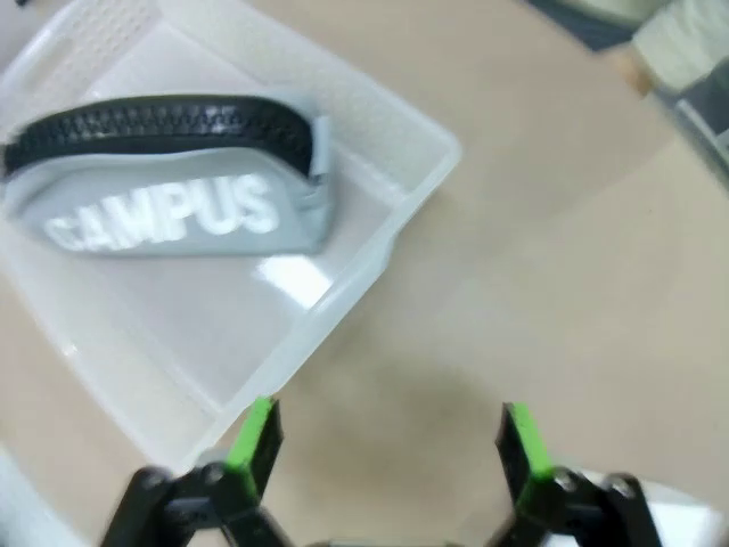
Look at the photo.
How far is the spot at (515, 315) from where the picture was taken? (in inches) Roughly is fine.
Roughly 10 in.
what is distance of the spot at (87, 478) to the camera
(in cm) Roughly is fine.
Roughly 24 cm.
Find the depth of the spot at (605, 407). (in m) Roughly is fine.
Roughly 0.25 m.
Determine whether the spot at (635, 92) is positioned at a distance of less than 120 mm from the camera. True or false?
False.
